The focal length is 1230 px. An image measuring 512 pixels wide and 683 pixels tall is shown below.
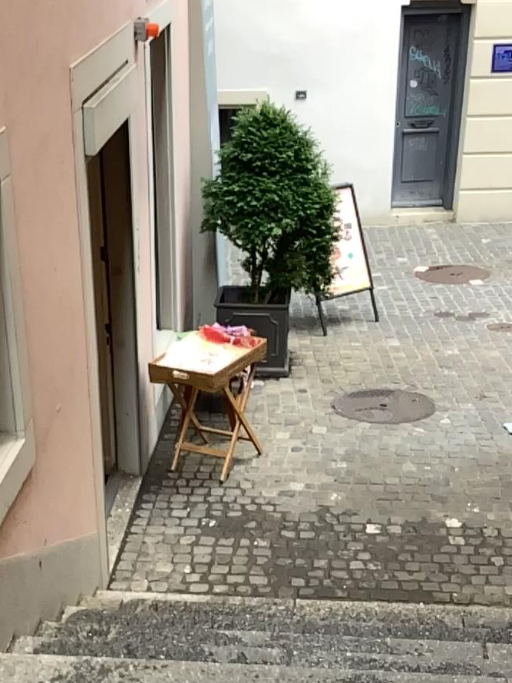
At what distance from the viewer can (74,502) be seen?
15.6 ft

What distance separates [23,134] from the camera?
173 inches

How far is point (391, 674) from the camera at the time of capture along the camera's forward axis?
3.90m

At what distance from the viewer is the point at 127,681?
386 cm
